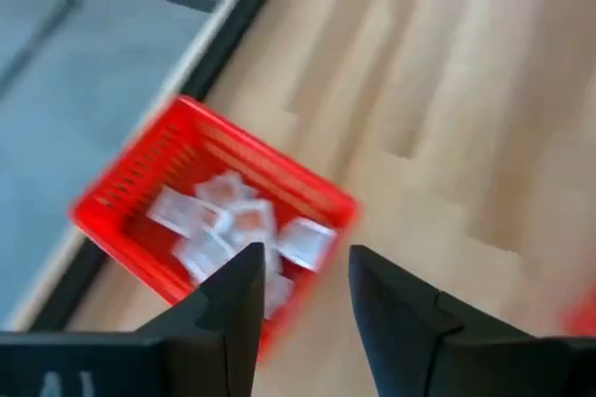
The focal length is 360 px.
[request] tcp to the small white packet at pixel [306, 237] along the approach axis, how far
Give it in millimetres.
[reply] 133 millimetres
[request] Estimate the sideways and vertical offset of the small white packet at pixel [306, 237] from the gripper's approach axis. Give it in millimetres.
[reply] right 7 millimetres / down 55 millimetres
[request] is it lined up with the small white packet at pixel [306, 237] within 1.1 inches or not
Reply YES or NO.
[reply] NO
